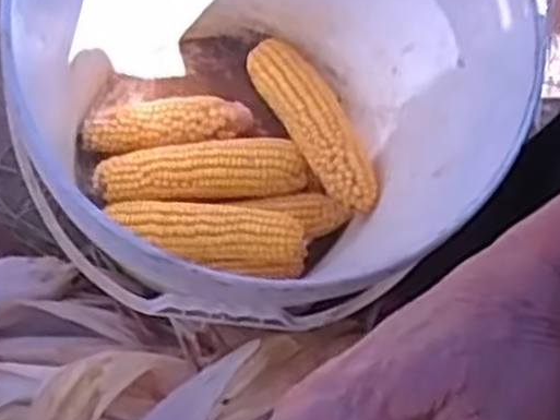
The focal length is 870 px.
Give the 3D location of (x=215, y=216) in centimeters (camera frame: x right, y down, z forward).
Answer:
(-5.6, 0.6, 74.6)

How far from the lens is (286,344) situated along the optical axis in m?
0.642

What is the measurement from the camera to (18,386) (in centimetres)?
68.8

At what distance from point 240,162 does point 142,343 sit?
0.184m

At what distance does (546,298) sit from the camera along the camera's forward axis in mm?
266

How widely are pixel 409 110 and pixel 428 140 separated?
55 millimetres

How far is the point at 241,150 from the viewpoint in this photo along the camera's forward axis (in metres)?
0.788

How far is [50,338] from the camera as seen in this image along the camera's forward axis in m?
0.762

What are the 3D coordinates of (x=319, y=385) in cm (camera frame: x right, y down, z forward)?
(1.1, 5.0, 24.8)

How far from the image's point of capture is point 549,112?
3.152 feet

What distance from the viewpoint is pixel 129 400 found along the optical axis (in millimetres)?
671

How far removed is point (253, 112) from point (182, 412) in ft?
1.006

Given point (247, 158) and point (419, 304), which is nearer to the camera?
point (419, 304)

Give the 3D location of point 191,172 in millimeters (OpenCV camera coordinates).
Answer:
(-80, -33, 779)

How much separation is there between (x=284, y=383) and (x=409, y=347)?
0.402 meters

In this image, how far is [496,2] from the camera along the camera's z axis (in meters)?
0.550

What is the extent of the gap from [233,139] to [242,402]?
0.267 meters

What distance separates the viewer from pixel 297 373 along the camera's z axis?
25.37 inches

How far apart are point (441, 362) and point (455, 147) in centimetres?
37.6
